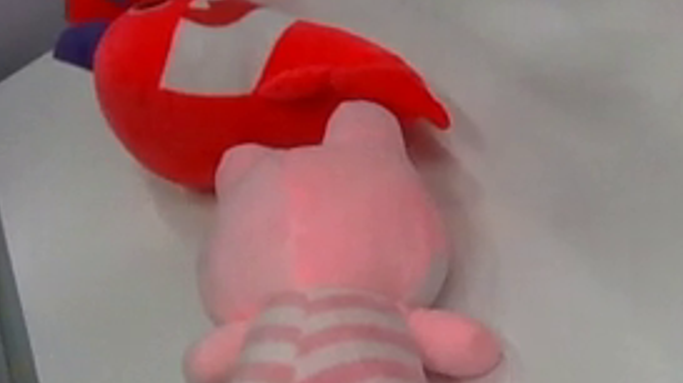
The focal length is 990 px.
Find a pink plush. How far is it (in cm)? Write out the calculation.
Position in the image: (323, 269)
Edges: (185, 373), (428, 305)
Apparent span = sqrt((428 - 185)^2 + (373 - 305)^2) = 252 px
Physical span ≈ 10.9 cm
Depth = focal length * physical span / apparent span = 990 * 10.9 / 252 = 42.8 cm
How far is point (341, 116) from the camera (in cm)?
46.1
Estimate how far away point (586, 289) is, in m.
0.44
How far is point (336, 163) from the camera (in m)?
0.44
